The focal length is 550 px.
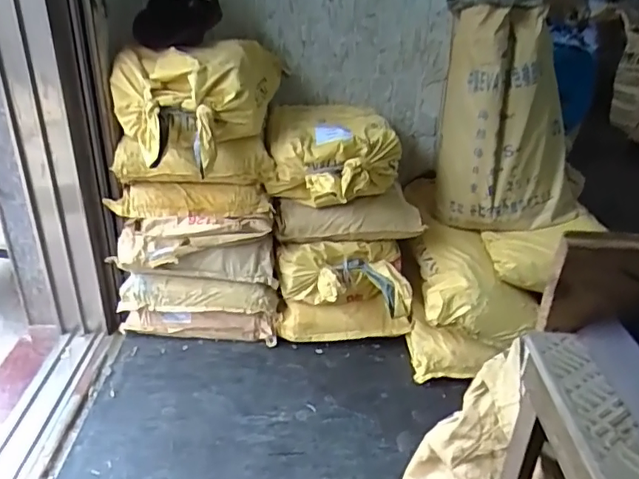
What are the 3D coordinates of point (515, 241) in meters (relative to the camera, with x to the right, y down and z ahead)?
(0.605, 0.006, 1.713)

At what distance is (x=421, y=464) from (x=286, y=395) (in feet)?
2.449

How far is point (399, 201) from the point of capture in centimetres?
165.3

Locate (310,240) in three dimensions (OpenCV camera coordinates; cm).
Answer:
(-2.5, 0.3, 165.4)

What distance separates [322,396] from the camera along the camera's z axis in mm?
1595

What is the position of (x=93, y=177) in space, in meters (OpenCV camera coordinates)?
(-0.665, -0.184, 1.630)

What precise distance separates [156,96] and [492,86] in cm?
94.4

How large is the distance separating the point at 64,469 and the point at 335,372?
762 mm

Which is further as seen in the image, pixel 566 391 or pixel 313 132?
pixel 313 132

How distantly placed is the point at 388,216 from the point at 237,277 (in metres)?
0.490

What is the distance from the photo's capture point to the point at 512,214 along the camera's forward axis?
1766 millimetres

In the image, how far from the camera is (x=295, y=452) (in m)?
1.401

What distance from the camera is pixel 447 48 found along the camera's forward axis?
1830mm

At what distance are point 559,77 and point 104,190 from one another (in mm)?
1735

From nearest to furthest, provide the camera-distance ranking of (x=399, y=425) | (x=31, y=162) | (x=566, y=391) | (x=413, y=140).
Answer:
1. (x=566, y=391)
2. (x=399, y=425)
3. (x=31, y=162)
4. (x=413, y=140)

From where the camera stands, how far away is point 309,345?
5.796ft

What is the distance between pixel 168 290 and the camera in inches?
66.07

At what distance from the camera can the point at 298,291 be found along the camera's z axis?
1.699 meters

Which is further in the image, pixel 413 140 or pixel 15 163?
pixel 413 140

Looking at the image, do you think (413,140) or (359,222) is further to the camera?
(413,140)

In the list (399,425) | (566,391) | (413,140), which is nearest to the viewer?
(566,391)

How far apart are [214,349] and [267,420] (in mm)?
368

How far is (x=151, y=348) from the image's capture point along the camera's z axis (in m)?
1.776
